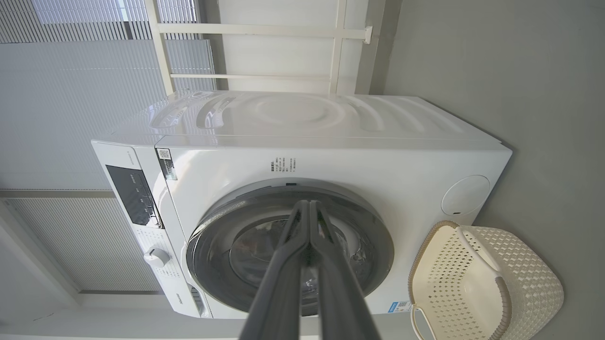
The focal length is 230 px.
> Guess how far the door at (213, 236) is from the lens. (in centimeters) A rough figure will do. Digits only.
45
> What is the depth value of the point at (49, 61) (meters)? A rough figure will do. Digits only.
0.99
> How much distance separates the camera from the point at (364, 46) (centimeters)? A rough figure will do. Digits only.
103
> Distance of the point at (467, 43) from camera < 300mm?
no
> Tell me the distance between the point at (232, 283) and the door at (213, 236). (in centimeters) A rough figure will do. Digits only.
18
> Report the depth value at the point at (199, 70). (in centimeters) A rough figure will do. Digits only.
106
